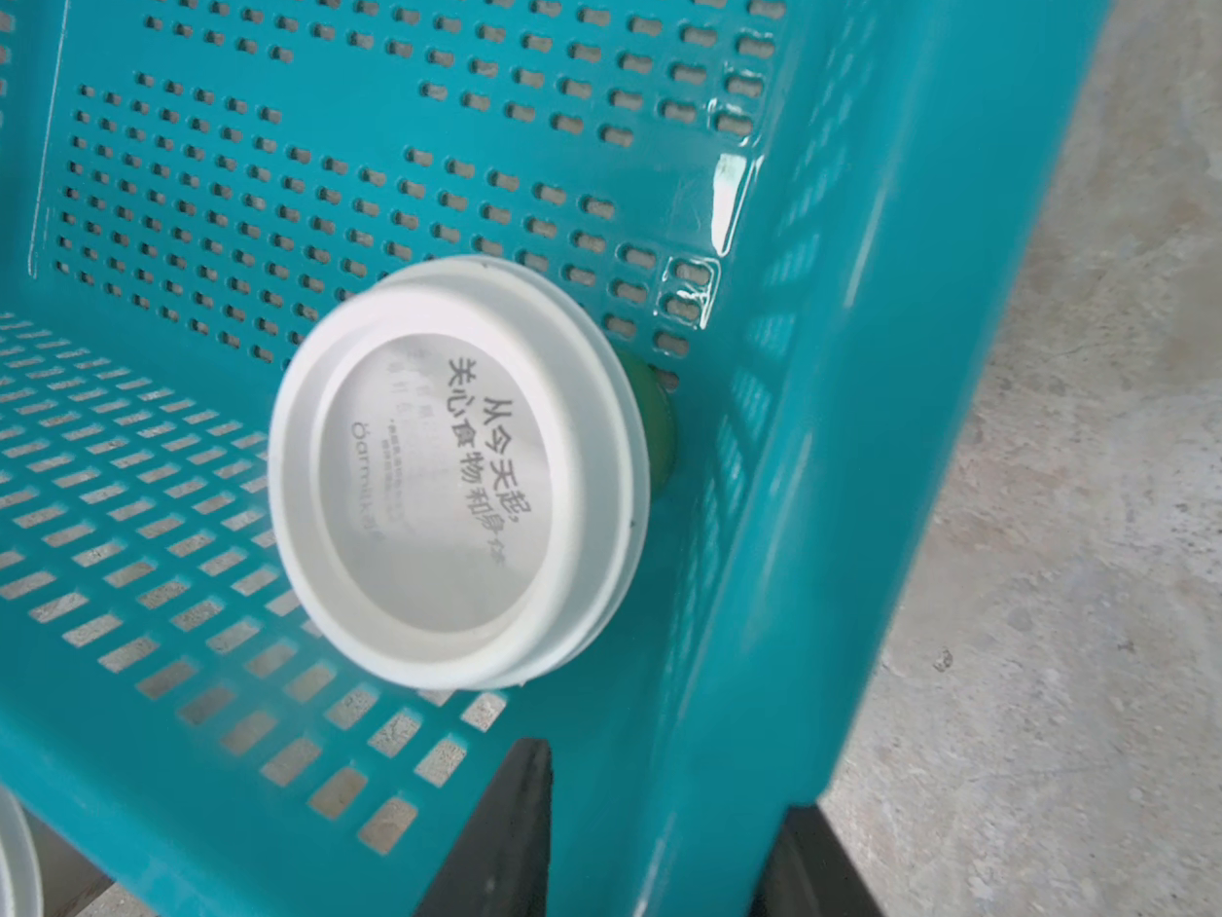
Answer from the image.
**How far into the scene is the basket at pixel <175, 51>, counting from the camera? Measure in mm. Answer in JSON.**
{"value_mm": 233}

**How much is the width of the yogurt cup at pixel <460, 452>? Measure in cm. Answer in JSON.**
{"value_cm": 7.1}

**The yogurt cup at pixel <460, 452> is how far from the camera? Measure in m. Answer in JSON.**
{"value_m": 0.118}

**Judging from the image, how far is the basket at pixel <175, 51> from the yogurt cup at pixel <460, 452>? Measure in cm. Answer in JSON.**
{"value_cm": 21.5}

